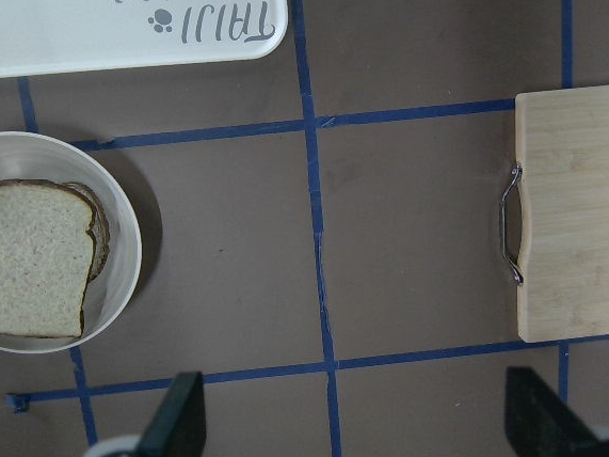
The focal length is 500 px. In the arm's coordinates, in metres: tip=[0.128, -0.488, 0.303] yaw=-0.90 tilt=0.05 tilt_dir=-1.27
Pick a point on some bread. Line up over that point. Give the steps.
Bread: at (33, 247)
Going straight down, the gripper lands at: (314, 222)
Error right in the image ≈ -0.237 m
Error up in the image ≈ -0.007 m
Image right, in the arm's axes = (cos(yaw), sin(yaw)) = (cos(-0.90), sin(-0.90)) = (0.622, -0.783)
Image up, in the arm's axes = (-sin(yaw), cos(yaw)) = (0.783, 0.622)
Move = error right · image right + error up · image up = -0.237 · (0.622, -0.783) + (-0.007) · (0.783, 0.622) = (-0.153, 0.181) m
Target = tip + move = (0.128, -0.488) + (-0.153, 0.181) = (-0.025, -0.307) m
Length of the move = √((-0.153)² + 0.181²) = 0.237 m
Lined up already (within 0.02 m)? 0.237 ≥ 0.02, so no
